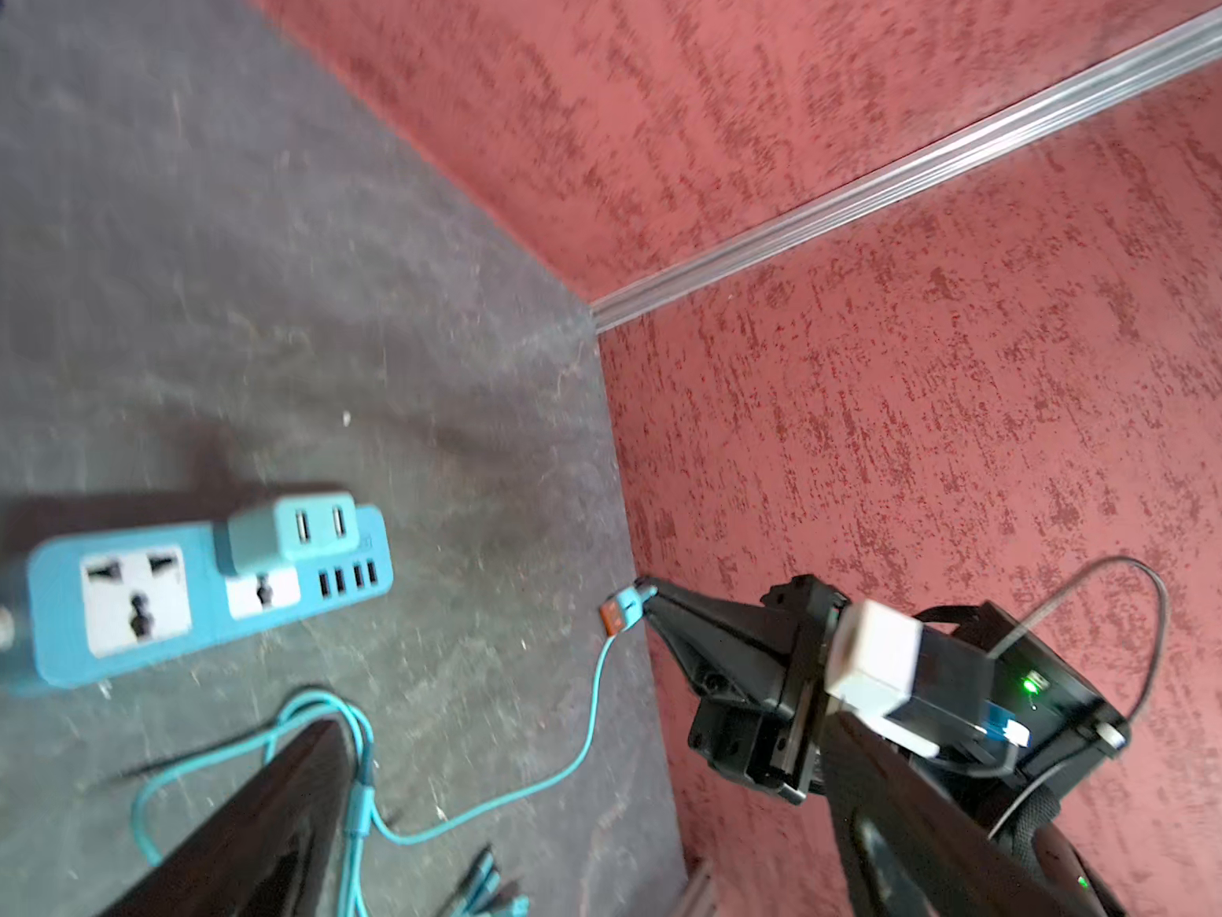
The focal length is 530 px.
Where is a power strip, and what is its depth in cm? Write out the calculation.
Location: (118, 600)
Edges: (177, 525), (200, 648)
Apparent size = √((200 − 177)² + (648 − 525)²) = 125 px
True size ≈ 4.9 cm
Distance from the camera = focal length × true size / apparent size = 530 × 4.9 / 125 = 20.8 cm
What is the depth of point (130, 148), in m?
0.278
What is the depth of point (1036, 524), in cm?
57.2
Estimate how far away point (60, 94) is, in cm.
25.6
